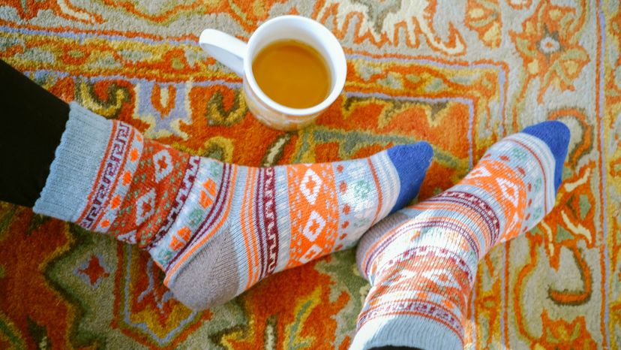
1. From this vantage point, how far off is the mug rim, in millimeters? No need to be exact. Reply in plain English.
The mug rim sits about 521 millimeters away.
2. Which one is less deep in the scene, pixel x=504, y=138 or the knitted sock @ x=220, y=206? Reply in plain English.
The knitted sock @ x=220, y=206 is closer.
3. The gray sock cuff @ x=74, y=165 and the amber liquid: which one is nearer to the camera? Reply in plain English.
That's the gray sock cuff.
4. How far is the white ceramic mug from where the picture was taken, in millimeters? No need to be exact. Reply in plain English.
I'd say 517 millimeters.
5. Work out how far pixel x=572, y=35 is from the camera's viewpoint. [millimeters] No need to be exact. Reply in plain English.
It's about 662 millimeters away.
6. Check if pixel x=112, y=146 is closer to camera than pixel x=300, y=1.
yep
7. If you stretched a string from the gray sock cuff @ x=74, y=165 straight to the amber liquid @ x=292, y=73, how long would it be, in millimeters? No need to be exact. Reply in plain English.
201 millimeters or so.
